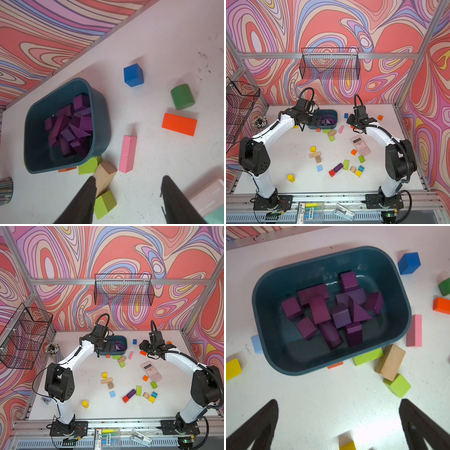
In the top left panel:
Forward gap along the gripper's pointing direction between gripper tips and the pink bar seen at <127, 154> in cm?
10.8 cm
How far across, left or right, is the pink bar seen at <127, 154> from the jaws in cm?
0.2 cm left
